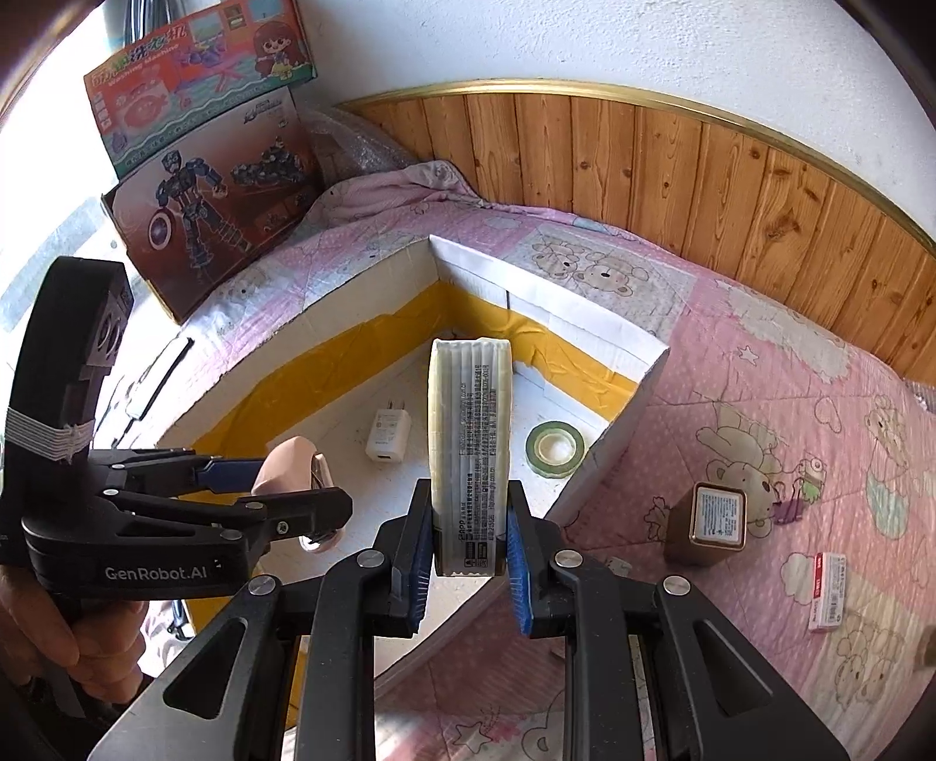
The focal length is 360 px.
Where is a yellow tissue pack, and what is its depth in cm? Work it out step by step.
Location: (470, 445)
Edges: (429, 457), (509, 457)
Span in the image = 509 - 429 = 80 px
Actual span ≈ 2.4 cm
Distance from the camera = focal length × actual span / span in the image = 360 × 2.4 / 80 = 10.8 cm
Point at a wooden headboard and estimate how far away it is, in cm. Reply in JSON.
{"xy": [702, 175], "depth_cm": 32.5}
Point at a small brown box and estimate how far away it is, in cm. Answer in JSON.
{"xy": [711, 524], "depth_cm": 18.5}
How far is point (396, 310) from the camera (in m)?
0.314
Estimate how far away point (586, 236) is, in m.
0.474
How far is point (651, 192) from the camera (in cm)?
39.3
